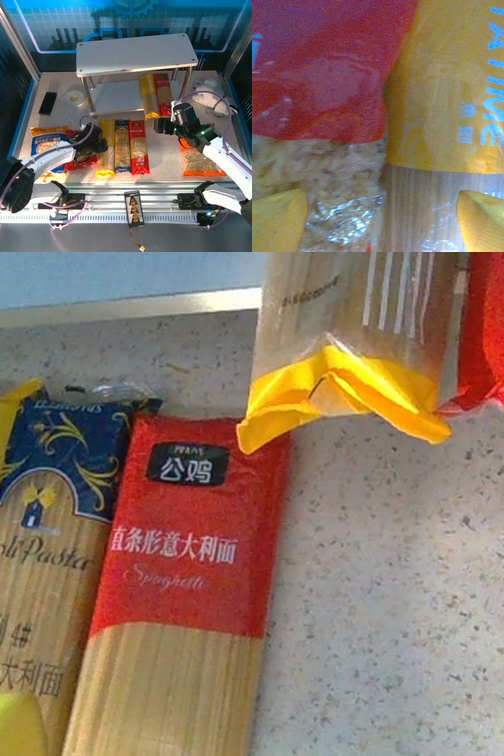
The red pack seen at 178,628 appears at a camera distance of 10.9 inches.
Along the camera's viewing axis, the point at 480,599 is 10.5 inches out.
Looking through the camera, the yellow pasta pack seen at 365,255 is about 8.6 inches away.
